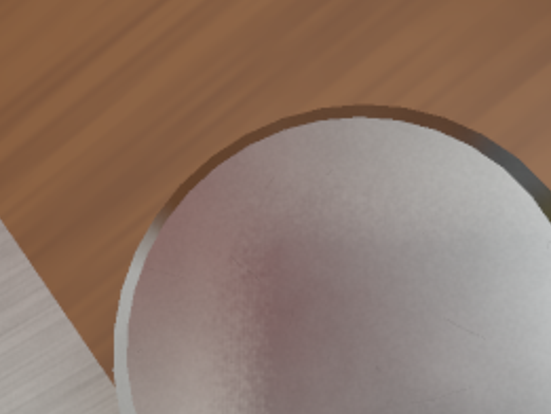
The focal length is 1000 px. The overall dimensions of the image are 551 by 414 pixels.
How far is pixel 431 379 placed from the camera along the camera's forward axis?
161mm

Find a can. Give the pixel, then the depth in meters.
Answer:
(359, 349), 0.165 meters

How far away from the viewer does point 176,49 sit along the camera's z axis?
0.750 ft

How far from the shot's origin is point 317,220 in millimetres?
173

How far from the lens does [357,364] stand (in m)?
0.164

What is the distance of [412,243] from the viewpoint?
0.168 meters

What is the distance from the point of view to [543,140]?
0.672 feet
